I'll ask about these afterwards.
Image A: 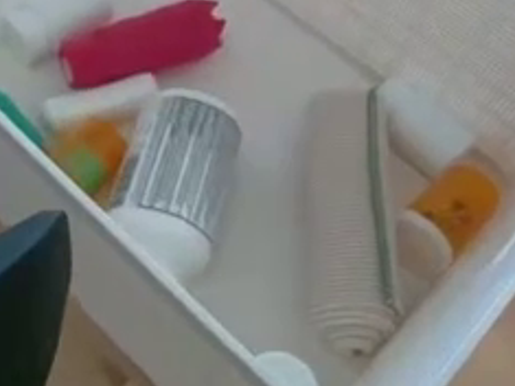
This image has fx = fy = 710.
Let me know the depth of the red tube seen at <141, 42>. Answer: roughly 48.1 centimeters
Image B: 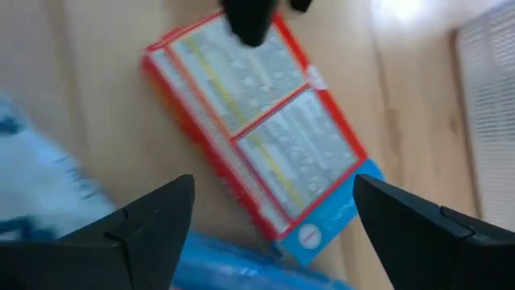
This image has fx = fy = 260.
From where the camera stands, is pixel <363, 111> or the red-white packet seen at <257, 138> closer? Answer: the red-white packet seen at <257, 138>
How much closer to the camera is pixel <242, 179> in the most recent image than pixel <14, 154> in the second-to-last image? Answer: 13.1 centimeters
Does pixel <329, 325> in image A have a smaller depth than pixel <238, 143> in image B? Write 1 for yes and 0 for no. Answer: 0
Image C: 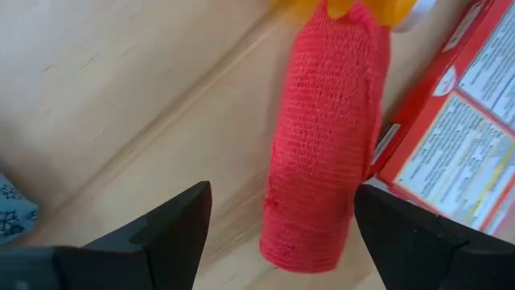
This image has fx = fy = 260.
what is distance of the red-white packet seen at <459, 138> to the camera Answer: roughly 13.1 centimeters
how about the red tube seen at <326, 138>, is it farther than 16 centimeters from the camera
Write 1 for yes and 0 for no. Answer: 0
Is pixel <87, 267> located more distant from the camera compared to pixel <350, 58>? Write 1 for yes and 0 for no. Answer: 0
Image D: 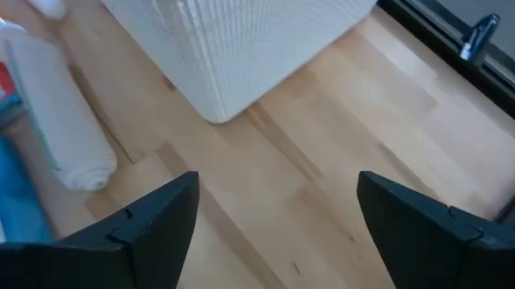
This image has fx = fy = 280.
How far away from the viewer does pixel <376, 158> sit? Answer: roughly 30.4 centimeters
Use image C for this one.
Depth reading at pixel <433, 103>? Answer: roughly 12.9 centimeters
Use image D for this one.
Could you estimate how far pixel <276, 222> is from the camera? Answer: roughly 28.2 centimeters
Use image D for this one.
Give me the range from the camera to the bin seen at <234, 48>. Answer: roughly 18.4 centimeters
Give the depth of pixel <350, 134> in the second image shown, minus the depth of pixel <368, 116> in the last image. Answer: -17.5 centimeters
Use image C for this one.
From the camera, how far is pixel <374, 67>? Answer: roughly 10.5 centimeters
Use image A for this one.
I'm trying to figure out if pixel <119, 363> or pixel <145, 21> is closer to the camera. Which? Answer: pixel <119, 363>
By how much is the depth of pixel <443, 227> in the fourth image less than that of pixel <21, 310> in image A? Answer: 2.2 centimeters
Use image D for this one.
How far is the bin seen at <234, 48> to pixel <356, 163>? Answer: roughly 18.7 centimeters
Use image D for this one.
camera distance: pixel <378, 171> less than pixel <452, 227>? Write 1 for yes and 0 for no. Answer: 0
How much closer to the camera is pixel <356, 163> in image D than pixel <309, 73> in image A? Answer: 22.1 centimeters
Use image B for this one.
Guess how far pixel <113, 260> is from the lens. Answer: roughly 5.4 centimeters
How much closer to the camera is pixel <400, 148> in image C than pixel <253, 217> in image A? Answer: 33.1 centimeters
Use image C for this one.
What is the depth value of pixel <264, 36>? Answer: roughly 14.5 centimeters
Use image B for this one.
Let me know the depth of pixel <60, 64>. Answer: roughly 11.7 centimeters
